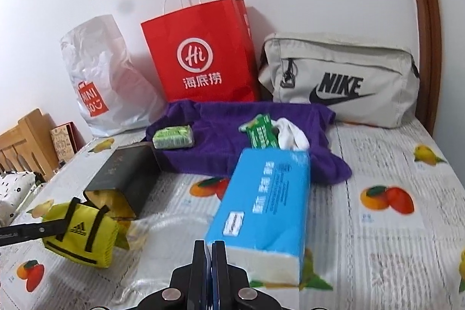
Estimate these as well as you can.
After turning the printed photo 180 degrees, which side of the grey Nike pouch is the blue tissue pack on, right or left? right
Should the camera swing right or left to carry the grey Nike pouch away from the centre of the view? left
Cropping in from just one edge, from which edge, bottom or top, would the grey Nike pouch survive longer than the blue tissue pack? bottom
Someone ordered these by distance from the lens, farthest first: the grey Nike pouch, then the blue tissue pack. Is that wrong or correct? correct
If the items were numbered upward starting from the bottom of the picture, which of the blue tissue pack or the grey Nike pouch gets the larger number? the grey Nike pouch
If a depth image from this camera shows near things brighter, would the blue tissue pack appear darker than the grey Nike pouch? no
